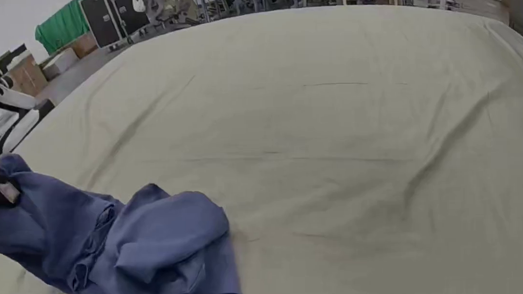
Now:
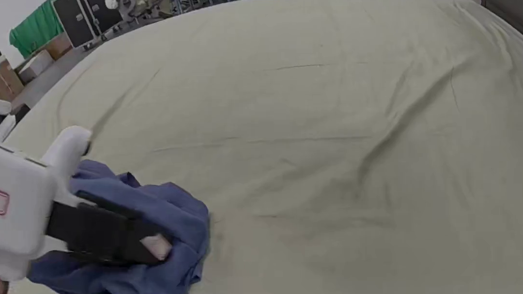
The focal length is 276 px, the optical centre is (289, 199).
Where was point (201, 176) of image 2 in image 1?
[242, 189]
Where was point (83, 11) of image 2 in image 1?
[110, 12]
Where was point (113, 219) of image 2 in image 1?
moved
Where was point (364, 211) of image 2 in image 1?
[410, 235]
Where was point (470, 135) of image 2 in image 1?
[507, 162]
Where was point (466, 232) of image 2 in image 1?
[504, 259]
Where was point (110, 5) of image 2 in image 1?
[137, 8]
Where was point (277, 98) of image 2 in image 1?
[318, 114]
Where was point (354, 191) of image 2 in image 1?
[399, 214]
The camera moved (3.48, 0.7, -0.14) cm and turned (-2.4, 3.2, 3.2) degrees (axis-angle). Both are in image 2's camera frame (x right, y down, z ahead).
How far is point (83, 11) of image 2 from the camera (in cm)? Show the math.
Same point in image 1: (110, 12)
Lens distortion: too large to triangulate
Depth by eye ≈ 323.4 cm
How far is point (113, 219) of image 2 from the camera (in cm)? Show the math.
Same point in image 1: it moved, so can't triangulate
Depth by eye ≈ 20.7 cm
